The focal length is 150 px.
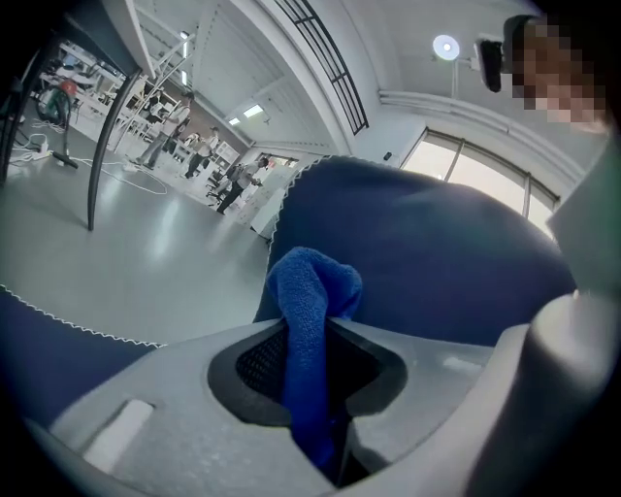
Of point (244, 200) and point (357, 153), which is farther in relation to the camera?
point (244, 200)

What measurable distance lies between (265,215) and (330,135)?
201.7 cm

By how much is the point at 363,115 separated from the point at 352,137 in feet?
3.054

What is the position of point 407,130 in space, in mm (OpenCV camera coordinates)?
(2183, -2485, 2349)

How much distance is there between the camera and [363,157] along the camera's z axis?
2678 millimetres

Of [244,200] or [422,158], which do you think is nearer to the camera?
[422,158]

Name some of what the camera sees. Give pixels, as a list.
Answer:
- round white ceiling lamp (445, 46)

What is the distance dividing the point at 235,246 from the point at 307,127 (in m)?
3.312

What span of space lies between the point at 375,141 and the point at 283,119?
2.458 metres

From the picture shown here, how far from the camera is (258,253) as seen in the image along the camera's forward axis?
75.55 inches

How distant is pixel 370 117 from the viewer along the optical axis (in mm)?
2879

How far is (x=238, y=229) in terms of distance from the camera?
2274 mm

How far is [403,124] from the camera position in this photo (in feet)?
8.007

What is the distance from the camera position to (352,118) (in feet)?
8.610

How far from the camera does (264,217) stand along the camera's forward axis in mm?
2769

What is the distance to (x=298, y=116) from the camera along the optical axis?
279.4cm

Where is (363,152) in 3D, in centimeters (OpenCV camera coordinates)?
(119.5, -194.2, 271.7)
